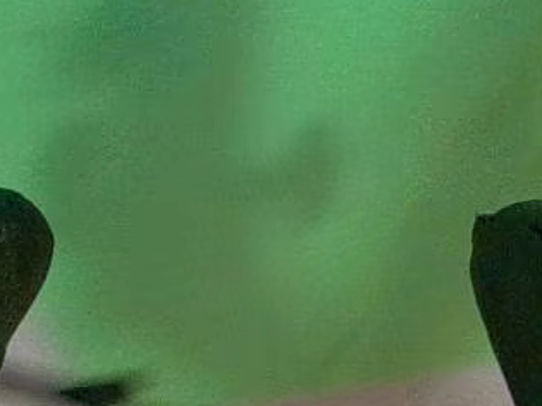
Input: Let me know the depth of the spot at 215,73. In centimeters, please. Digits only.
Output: 22.7
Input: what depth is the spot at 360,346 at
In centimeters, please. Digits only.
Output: 33.2
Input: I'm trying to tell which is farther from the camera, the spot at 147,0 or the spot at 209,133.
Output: spot at 209,133
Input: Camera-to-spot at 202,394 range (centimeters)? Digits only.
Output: 34.3
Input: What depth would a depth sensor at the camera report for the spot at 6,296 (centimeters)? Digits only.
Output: 8.5
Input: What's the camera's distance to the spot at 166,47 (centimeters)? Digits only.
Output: 21.9
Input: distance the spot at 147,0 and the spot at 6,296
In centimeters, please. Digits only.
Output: 14.2
